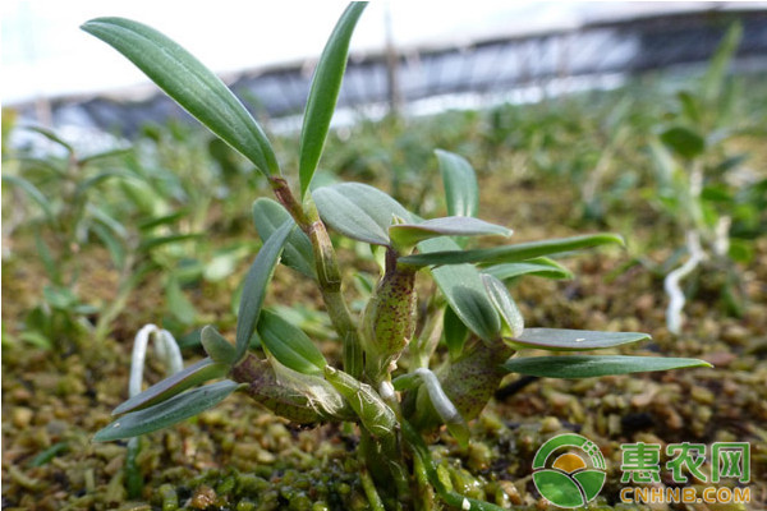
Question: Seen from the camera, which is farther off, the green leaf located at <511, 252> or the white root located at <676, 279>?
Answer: white root

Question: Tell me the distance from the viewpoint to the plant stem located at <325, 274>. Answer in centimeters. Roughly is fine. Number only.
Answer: 12

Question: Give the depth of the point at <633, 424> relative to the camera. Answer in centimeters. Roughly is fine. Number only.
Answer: 17

